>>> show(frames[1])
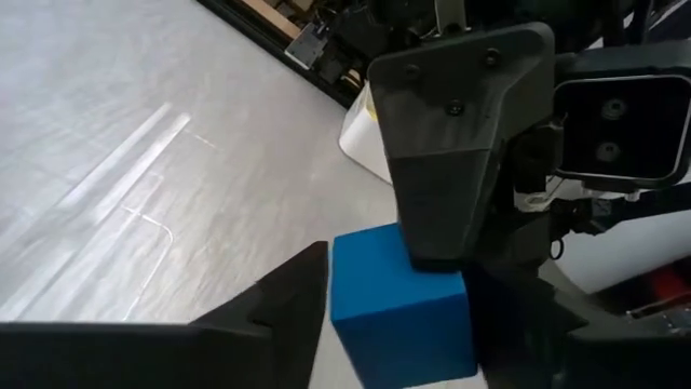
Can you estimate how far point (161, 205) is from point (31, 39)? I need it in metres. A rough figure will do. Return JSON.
{"result_m": 0.22}

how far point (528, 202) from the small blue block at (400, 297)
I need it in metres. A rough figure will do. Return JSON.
{"result_m": 0.10}

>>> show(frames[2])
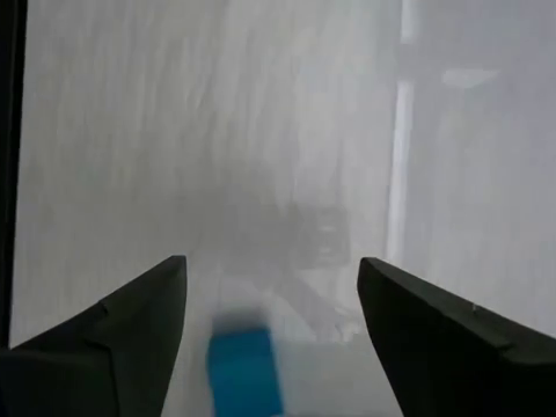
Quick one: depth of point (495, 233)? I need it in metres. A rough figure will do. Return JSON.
{"result_m": 0.20}

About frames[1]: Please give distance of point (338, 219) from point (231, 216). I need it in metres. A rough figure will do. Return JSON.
{"result_m": 0.15}

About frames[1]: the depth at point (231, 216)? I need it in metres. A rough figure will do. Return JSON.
{"result_m": 0.36}

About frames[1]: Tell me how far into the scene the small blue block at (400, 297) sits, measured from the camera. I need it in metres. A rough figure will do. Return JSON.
{"result_m": 0.08}

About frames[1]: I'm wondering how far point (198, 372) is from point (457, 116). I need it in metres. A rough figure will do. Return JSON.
{"result_m": 0.09}

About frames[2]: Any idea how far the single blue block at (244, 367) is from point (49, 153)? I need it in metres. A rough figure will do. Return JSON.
{"result_m": 0.15}

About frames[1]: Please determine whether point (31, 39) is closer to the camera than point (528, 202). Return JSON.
{"result": false}

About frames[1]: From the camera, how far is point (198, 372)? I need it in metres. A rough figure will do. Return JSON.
{"result_m": 0.04}

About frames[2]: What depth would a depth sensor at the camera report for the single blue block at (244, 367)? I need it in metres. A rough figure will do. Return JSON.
{"result_m": 0.17}

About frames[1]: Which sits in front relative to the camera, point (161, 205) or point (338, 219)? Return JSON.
{"result": "point (161, 205)"}

